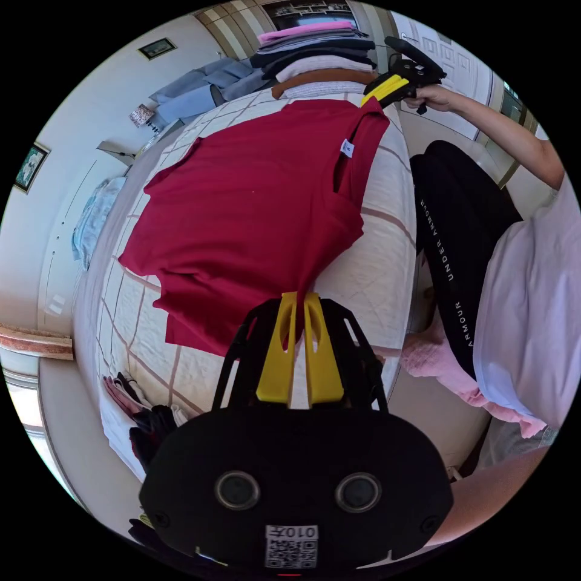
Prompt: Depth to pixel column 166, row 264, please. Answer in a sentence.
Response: Pixel column 166, row 264 sits about 253 mm away.

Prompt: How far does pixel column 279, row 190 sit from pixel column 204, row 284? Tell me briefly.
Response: roughly 181 mm

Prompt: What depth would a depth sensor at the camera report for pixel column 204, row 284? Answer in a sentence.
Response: It's roughly 237 mm from the lens.

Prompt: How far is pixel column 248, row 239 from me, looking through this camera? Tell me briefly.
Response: 228 mm, roughly.

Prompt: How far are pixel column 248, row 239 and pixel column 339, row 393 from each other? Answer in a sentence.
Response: It's about 221 mm.

